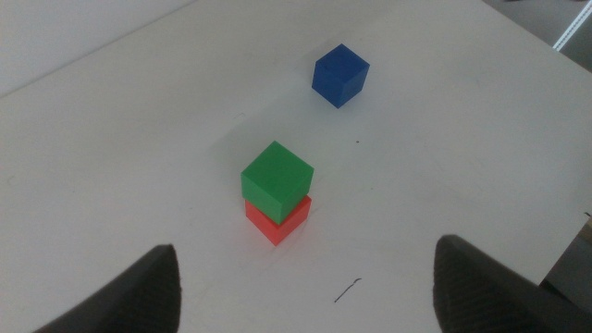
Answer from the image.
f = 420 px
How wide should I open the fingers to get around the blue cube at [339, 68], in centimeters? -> 7.2
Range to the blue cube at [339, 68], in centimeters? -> 55.0
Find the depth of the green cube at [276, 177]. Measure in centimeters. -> 38.1
